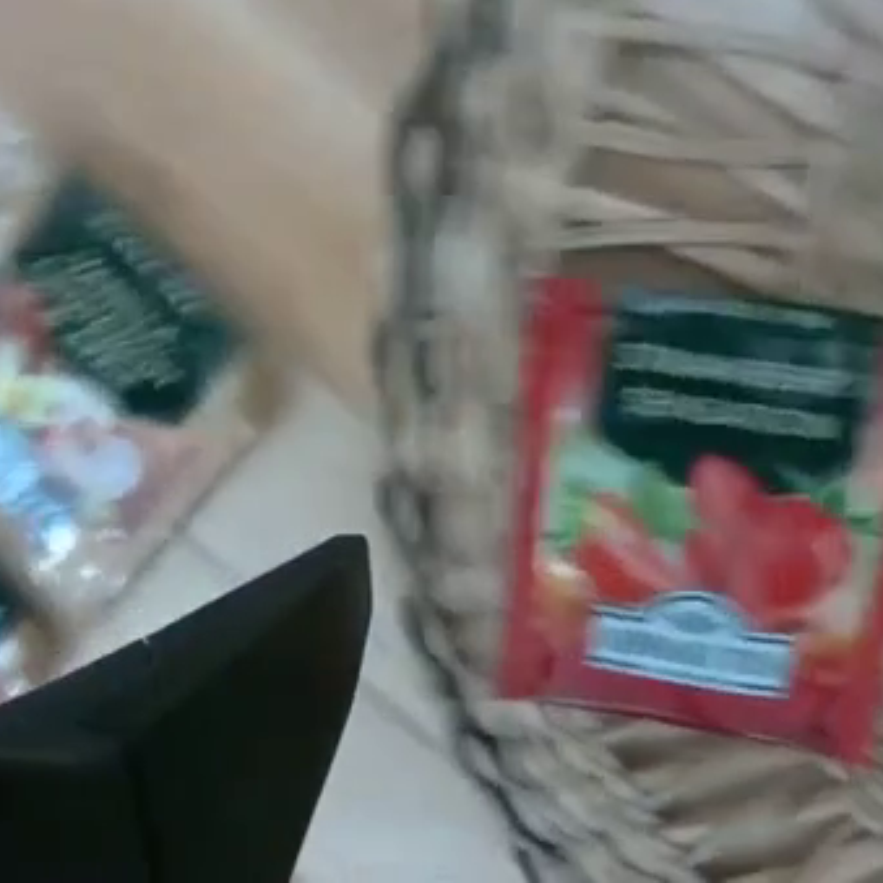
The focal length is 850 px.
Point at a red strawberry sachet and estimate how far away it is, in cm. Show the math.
Location: (730, 444)
Edge pixels: (681, 723), (758, 303)
Apparent span = sqrt((758 - 681)^2 + (723 - 303)^2) = 427 px
Physical span ≈ 7.2 cm
Distance from the camera = focal length * physical span / apparent span = 850 * 7.2 / 427 = 14.3 cm
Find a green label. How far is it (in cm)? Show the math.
Location: (139, 326)
Edge pixels: (31, 232), (207, 384)
Apparent span = sqrt((207 - 31)^2 + (384 - 232)^2) = 233 px
Physical span ≈ 4.1 cm
Distance from the camera = focal length * physical span / apparent span = 850 * 4.1 / 233 = 15.0 cm
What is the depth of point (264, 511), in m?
0.162
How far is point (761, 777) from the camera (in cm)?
15.2
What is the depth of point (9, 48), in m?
0.146
